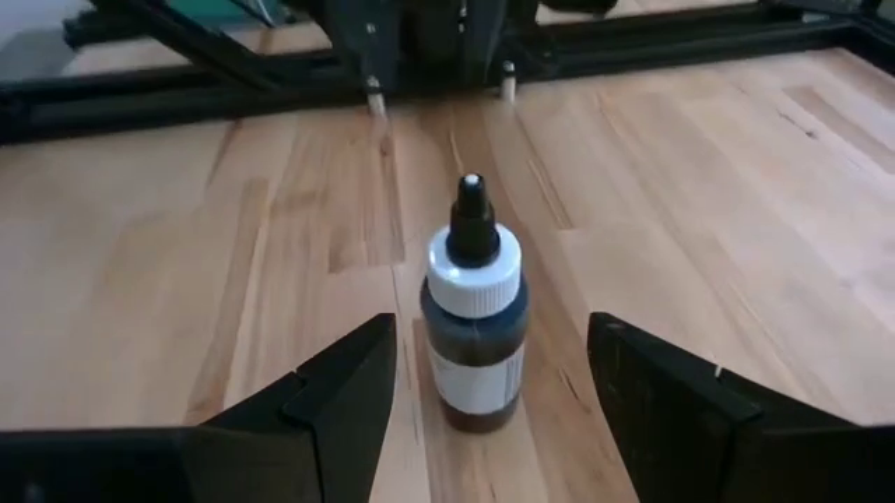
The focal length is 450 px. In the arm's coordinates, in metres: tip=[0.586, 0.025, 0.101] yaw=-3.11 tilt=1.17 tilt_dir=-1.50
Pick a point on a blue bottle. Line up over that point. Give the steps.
Blue bottle: at (473, 294)
Going straight down, the gripper lands at: (503, 477)
Error right in the image ≈ -0.006 m
Error up in the image ≈ 0.014 m
Image right, in the arm's axes = (cos(yaw), sin(yaw)) = (cos(-3.11), sin(-3.11)) = (-1.000, -0.032)
Image up, in the arm's axes = (-sin(yaw), cos(yaw)) = (0.032, -1.000)
Move = error right × image right + error up × image up = -0.006 × (-1.000, -0.032) + 0.014 × (0.032, -1.000) = (0.006, -0.014) m
Goal = tip + move = (0.586, 0.025) + (0.006, -0.014) = (0.592, 0.011) m
Length of the move = √(0.006² + (-0.014)²) = 0.015 m
Already lined up (within 0.02 m)? 0.015 < 0.02, so yes
